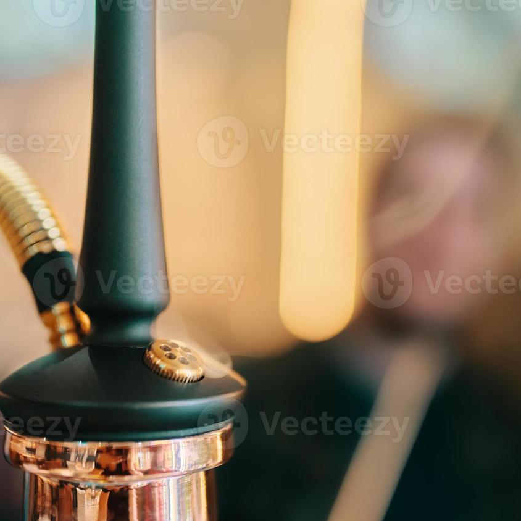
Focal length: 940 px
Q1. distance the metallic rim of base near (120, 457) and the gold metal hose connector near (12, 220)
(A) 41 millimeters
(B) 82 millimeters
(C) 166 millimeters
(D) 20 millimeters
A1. (B)

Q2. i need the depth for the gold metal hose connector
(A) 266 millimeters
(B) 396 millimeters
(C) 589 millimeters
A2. (A)

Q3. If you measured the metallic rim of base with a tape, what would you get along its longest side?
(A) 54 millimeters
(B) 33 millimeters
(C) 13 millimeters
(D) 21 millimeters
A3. (A)

